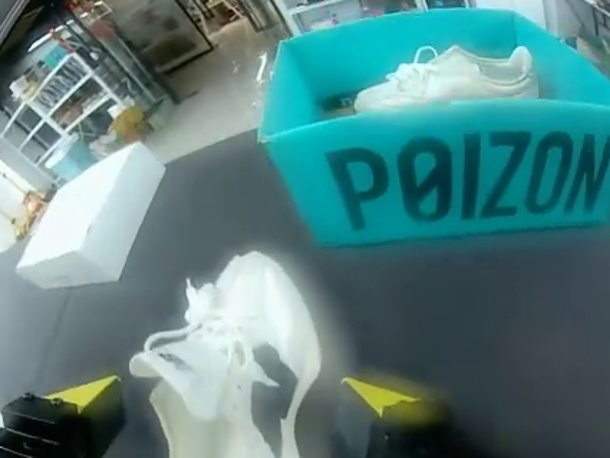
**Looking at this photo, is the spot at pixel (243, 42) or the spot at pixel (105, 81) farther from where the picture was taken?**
The spot at pixel (243, 42).

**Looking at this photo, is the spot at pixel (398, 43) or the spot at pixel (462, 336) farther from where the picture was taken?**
The spot at pixel (398, 43).

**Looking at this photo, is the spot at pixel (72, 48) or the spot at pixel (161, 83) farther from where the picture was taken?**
The spot at pixel (161, 83).

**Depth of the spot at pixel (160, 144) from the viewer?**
Approx. 2.76 meters.

